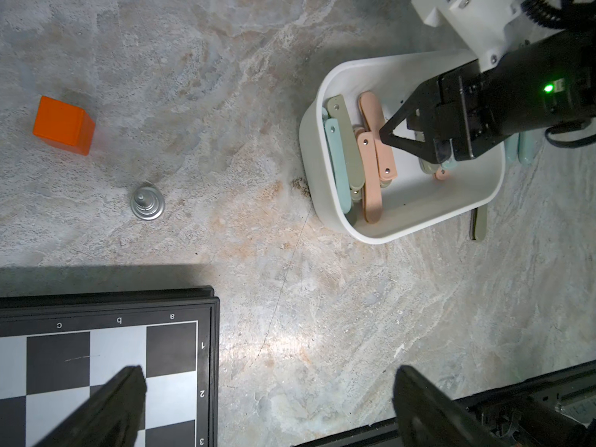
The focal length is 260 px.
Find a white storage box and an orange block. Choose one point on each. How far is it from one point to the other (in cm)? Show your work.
White storage box: pixel (421, 200), depth ≈ 34.0 cm
Orange block: pixel (63, 122), depth ≈ 19.5 cm
Offset across the image ≈ 36.2 cm
Depth offset = 34.0 − 19.5 = 14.5 cm
Straight-line distance = √(offset across the image² + depth offset²) = √(36.2² + 14.5²) = 39.0 cm
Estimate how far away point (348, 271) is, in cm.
31.3
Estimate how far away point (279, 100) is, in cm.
28.2
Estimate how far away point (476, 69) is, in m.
0.215
